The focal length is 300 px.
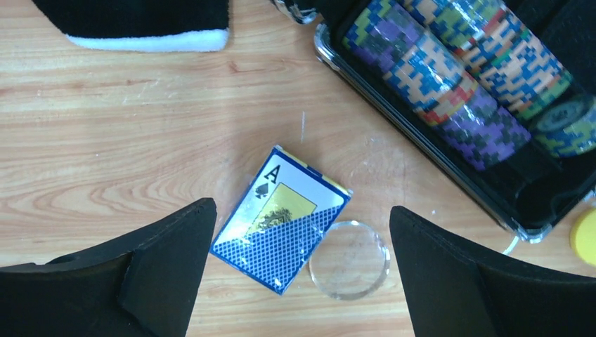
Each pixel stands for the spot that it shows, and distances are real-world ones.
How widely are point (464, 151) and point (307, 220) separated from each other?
0.115 meters

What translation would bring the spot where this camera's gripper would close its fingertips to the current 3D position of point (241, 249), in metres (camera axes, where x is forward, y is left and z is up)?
(0.067, 0.044, -0.037)

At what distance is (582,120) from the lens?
0.185m

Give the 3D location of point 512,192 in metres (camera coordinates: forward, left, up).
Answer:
(0.230, -0.159, -0.016)

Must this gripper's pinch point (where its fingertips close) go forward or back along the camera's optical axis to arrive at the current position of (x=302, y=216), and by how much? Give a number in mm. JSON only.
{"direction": "forward", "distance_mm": 66}

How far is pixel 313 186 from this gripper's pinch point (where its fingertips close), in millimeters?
63

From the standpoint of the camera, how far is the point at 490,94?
202mm

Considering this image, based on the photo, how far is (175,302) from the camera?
10.6cm

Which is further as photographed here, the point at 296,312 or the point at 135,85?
the point at 296,312

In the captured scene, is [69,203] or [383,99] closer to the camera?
[383,99]

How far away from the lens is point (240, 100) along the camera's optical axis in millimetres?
223

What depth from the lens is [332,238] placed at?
0.237 m

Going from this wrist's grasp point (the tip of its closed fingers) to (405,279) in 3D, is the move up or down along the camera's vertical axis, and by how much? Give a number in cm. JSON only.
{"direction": "down", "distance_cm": 2.6}

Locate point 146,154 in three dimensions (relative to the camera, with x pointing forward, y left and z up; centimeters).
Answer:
(22.6, 11.8, 1.3)

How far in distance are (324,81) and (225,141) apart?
0.086 metres

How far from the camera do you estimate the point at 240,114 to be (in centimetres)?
22.5

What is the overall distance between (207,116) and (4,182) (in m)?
0.162

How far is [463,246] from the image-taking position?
91 mm

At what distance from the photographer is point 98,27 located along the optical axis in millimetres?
199

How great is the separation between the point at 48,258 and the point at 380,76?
0.930ft

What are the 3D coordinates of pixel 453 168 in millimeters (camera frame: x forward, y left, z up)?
(198, -98, 2)

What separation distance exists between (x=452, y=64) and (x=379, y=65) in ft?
0.139

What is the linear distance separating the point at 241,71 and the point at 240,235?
11.8 cm

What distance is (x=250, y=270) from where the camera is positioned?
0.219 metres

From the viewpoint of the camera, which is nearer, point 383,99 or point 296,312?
point 383,99
